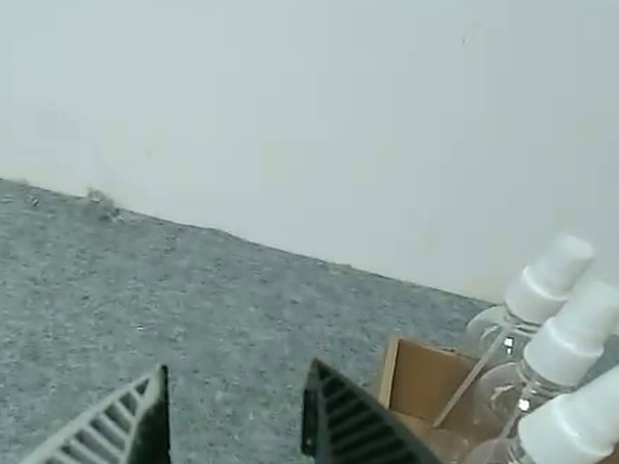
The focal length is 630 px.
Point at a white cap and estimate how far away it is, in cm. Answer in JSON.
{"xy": [564, 349], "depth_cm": 22.0}
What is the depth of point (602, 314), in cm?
21.4
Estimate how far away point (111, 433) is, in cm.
10.6
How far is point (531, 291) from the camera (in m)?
0.275
